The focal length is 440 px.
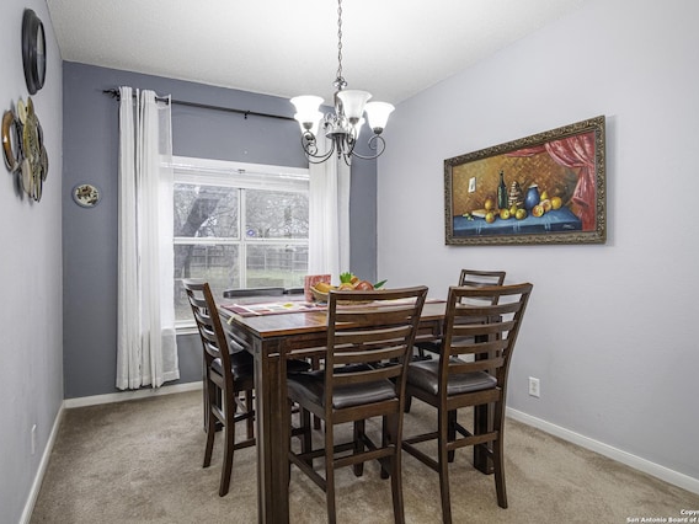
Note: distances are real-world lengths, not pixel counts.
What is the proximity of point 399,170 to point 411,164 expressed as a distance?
7.7 inches

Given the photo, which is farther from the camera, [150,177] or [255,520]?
[150,177]

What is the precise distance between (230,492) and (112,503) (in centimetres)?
52

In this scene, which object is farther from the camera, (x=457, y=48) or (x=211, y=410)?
(x=457, y=48)

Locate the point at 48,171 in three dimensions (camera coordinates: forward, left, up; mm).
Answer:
(2555, 1777, 534)

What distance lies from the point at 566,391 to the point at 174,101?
3.56 metres

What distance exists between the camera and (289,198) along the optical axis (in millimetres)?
4147

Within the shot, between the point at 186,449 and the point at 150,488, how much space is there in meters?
0.42

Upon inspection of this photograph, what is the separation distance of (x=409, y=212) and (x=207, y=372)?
2431 mm

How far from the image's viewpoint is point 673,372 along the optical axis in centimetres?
222

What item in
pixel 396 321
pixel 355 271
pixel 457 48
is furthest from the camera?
pixel 355 271

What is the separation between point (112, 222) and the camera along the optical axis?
3.36 meters

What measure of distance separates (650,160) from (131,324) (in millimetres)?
3504

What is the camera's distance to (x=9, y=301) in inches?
65.3

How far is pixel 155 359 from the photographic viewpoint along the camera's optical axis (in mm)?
3388

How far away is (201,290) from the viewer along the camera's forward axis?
79.2 inches

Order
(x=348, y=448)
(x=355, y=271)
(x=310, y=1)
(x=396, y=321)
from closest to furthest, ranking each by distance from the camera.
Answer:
1. (x=396, y=321)
2. (x=348, y=448)
3. (x=310, y=1)
4. (x=355, y=271)

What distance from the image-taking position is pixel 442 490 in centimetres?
181

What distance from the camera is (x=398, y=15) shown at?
2.69m

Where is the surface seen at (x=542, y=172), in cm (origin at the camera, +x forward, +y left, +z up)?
(283, -122, 57)

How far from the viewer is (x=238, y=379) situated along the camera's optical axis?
2081 mm

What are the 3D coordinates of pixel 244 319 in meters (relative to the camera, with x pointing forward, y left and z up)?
(1.97, 0.47, -0.26)

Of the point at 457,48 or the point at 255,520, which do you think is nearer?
the point at 255,520
